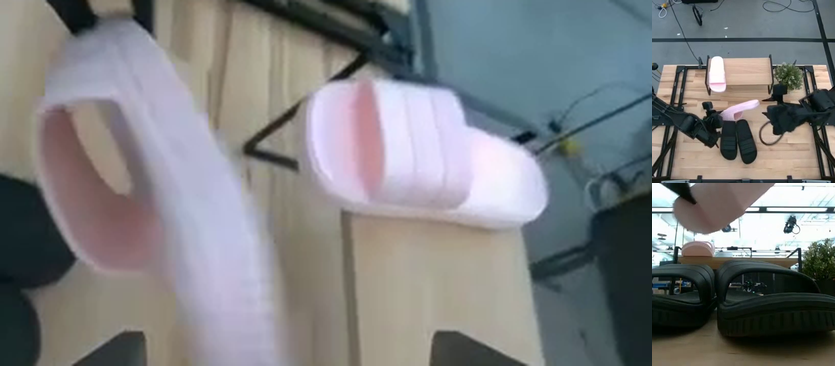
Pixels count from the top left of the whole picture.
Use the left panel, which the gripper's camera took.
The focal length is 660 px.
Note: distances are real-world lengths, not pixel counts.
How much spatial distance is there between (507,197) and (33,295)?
0.372 m

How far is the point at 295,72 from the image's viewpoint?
0.727 meters

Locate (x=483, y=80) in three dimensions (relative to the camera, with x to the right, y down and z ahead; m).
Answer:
(0.581, -0.380, 2.641)

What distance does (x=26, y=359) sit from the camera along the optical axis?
1.341 ft

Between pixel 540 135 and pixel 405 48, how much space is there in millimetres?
2029

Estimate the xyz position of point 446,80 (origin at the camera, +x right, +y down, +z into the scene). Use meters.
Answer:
(0.421, -0.361, 2.496)

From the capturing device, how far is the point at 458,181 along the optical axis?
473 millimetres

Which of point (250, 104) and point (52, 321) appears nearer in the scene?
point (52, 321)

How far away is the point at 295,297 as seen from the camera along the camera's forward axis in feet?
1.990

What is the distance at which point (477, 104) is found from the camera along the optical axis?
2.550 m

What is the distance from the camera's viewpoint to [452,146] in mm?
481

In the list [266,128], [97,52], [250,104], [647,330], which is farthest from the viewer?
[647,330]

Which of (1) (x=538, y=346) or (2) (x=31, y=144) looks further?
(1) (x=538, y=346)

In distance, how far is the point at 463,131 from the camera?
19.37 inches

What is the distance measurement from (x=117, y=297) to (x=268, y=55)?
1.068 feet

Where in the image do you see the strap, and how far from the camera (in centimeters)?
[84, 50], 28.9 centimeters

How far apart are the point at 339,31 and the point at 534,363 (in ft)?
1.393

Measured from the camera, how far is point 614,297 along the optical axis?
2460mm
